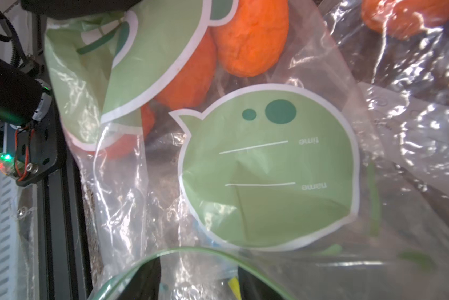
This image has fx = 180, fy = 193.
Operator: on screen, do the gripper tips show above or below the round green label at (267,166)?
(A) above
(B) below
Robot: B
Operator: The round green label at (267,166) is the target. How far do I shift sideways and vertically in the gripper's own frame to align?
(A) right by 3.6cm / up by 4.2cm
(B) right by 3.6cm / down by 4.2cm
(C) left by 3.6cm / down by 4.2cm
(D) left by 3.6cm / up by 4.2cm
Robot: A
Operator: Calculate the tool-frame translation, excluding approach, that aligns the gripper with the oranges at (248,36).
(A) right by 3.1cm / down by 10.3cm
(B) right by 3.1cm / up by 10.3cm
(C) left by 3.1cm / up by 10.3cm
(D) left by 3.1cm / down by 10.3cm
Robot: B
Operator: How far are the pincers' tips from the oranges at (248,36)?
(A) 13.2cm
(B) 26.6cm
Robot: A
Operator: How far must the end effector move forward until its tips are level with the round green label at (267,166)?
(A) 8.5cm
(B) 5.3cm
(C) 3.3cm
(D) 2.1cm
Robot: D
